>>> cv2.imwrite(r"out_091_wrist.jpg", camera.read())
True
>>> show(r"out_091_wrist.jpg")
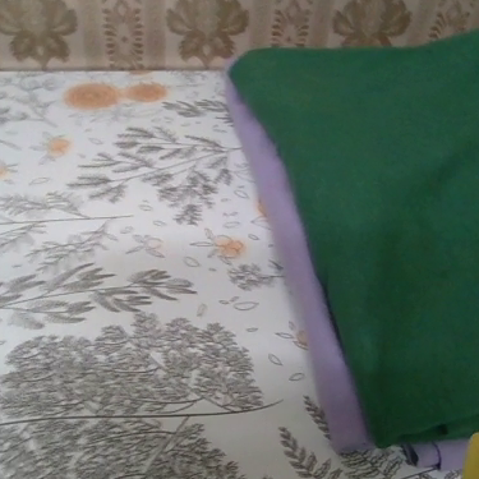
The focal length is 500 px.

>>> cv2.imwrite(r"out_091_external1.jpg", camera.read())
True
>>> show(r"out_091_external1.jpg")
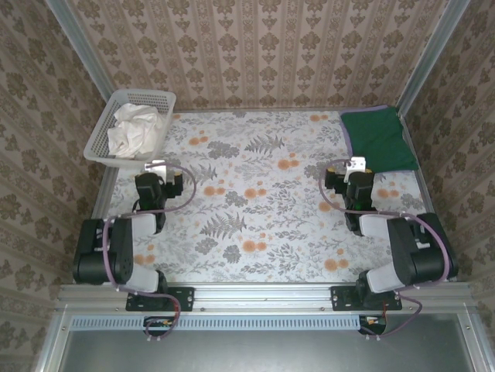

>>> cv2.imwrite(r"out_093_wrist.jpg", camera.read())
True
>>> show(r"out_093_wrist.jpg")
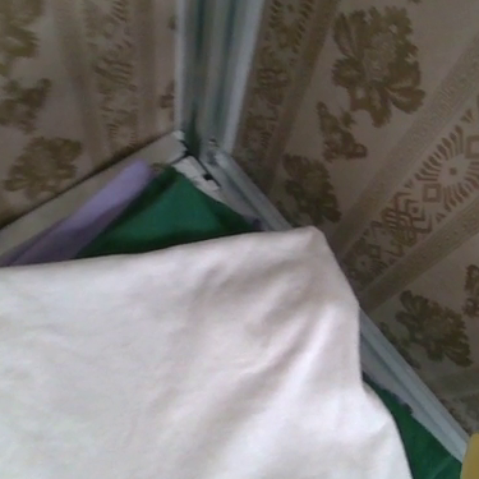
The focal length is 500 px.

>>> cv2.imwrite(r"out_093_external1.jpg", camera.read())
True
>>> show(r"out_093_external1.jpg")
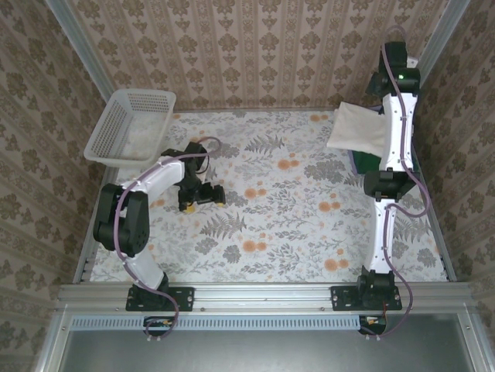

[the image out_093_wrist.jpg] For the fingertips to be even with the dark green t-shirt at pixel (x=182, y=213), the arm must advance ten inches.
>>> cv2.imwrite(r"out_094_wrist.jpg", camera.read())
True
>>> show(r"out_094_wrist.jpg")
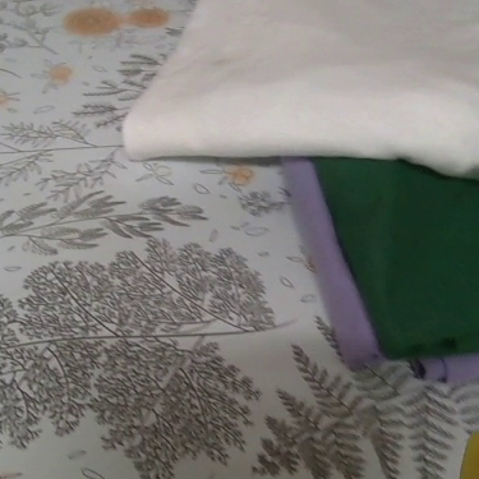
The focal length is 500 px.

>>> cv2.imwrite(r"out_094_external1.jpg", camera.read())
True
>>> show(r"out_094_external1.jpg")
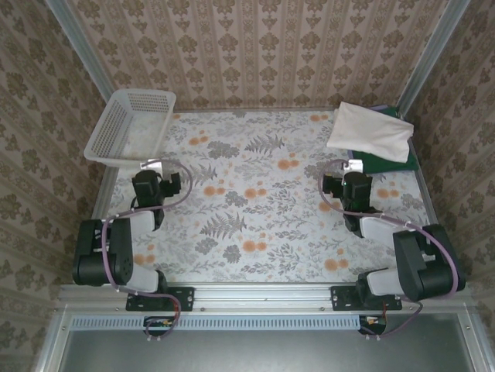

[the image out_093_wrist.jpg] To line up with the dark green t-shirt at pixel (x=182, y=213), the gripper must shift left.
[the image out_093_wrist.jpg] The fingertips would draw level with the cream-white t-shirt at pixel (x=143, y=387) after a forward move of seven inches.
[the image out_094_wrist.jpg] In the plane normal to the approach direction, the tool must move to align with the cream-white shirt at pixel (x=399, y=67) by three inches right and two inches up.
